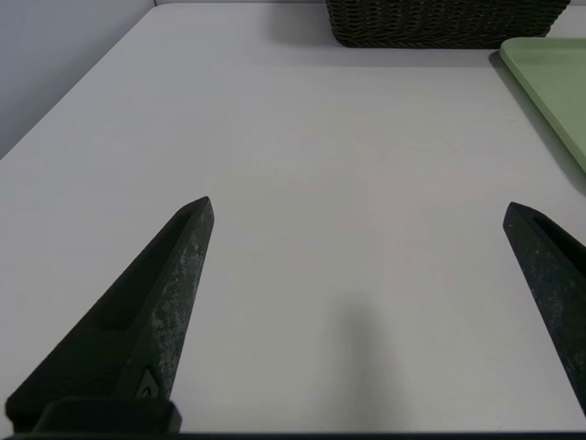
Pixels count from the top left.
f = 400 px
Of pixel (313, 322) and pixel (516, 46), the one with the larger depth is pixel (516, 46).
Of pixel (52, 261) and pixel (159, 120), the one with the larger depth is pixel (159, 120).
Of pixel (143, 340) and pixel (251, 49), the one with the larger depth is pixel (251, 49).
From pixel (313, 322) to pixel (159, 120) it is 23.3 centimeters.
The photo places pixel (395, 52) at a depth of 41.7 centimeters.
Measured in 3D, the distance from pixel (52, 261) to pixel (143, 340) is 19.2 centimeters.
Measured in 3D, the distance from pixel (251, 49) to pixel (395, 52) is 15.8 centimeters.
